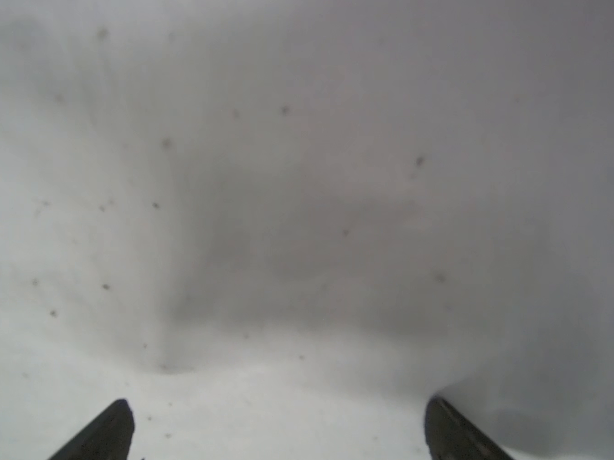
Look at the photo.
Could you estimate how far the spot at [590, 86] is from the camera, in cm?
6.4 cm
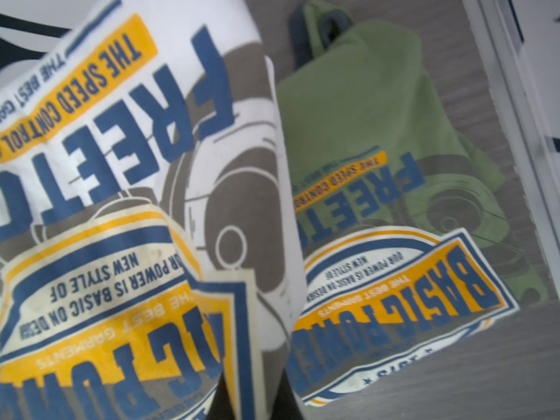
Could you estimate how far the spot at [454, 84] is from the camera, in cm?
21.3 cm
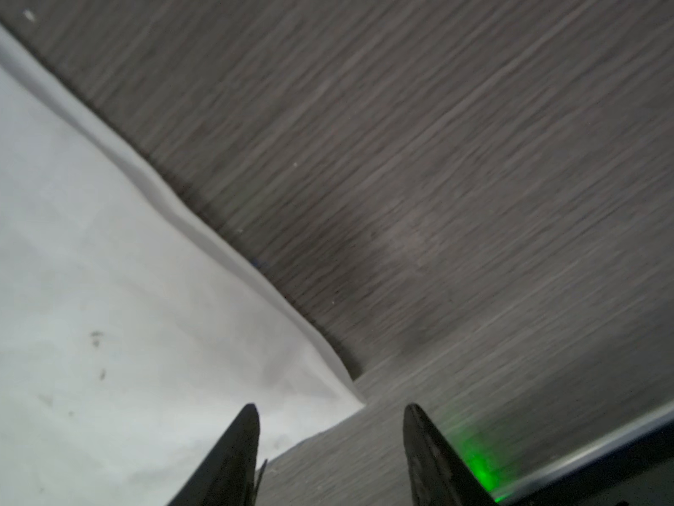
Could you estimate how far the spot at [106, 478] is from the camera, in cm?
12.4 cm
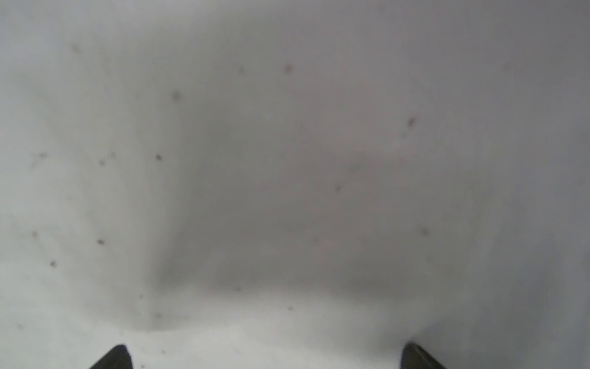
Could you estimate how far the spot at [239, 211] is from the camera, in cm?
8.4 cm
